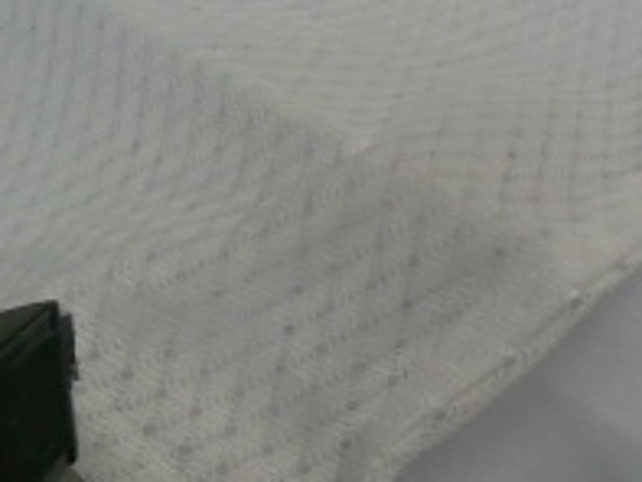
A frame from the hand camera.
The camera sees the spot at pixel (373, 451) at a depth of 11.6 centimeters.
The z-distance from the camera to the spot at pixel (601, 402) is 12.7 centimeters.
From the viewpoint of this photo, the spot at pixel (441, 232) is 14.2 centimeters away.
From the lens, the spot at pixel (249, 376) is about 11.5 centimeters away.
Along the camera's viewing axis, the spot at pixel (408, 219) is 14.3 centimeters out.
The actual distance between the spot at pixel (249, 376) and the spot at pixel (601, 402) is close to 6.5 centimeters.
